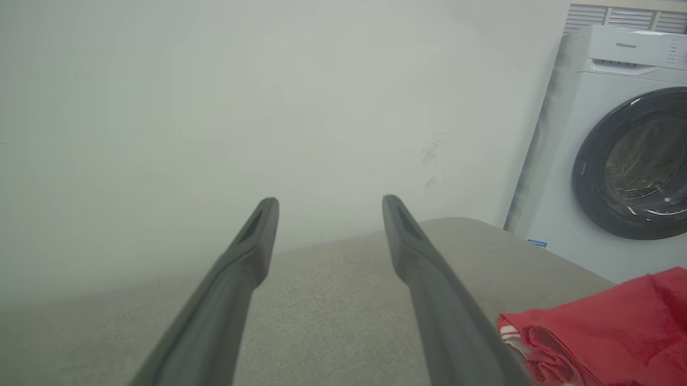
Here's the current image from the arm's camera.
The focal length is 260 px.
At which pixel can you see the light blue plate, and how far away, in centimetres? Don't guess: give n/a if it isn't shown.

n/a

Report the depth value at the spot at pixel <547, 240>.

approx. 99.0 centimetres

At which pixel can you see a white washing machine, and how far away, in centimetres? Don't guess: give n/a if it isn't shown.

<617, 160>, 85.6 centimetres

